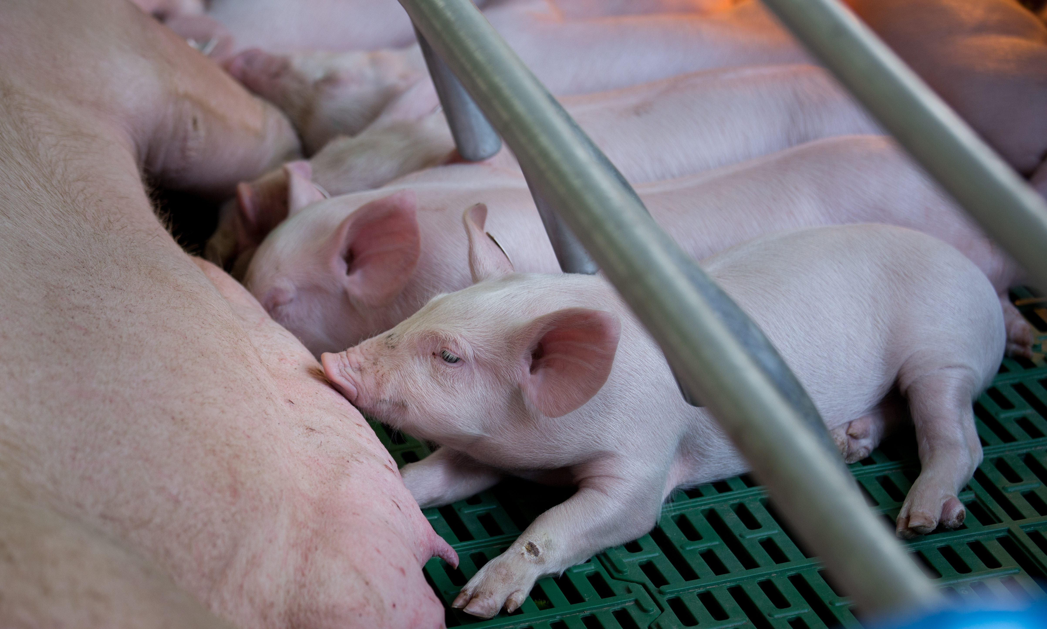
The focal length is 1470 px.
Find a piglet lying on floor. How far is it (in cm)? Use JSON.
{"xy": [631, 404], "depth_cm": 77.1}
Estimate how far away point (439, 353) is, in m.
0.765
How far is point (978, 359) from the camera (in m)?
0.858
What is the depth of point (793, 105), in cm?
108.3
